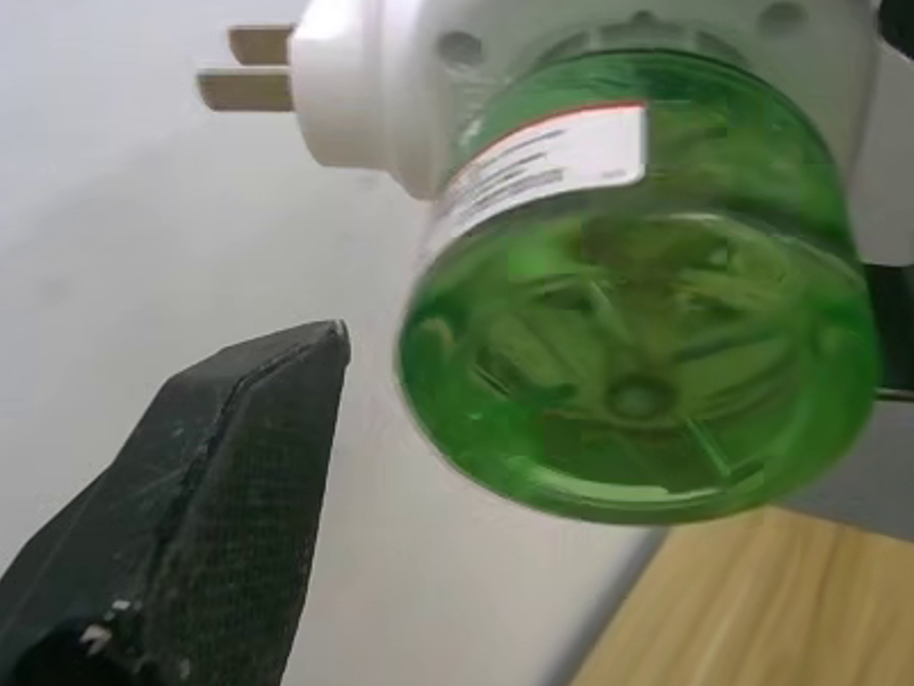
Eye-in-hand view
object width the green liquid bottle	2 in
